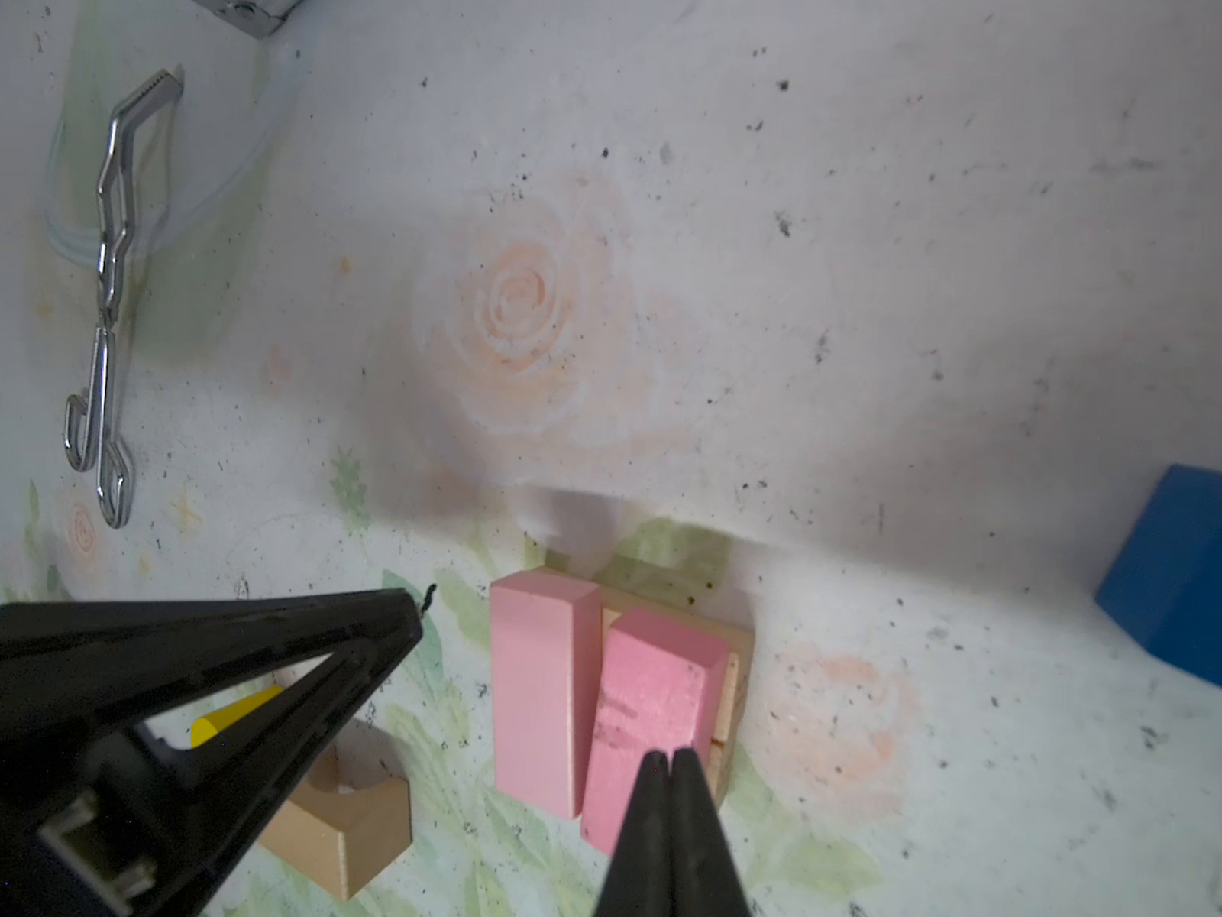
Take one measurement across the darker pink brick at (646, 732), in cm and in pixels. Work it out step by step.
True size ≈ 3.0 cm
Edges: (594, 726), (711, 741)
Size in pixels = √((711 − 594)² + (741 − 726)²) = 118 px
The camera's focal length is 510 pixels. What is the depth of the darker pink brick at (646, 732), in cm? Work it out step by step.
Distance = focal length × true size ÷ size in pixels = 510 × 3.0 ÷ 118 = 13.0 cm
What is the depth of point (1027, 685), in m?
0.12
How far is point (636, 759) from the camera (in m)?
0.13
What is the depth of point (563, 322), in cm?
16.1
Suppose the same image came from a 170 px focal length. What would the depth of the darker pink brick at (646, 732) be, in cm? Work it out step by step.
Distance = focal length × true size ÷ size in pixels = 170 × 3.0 ÷ 118 = 4.3 cm
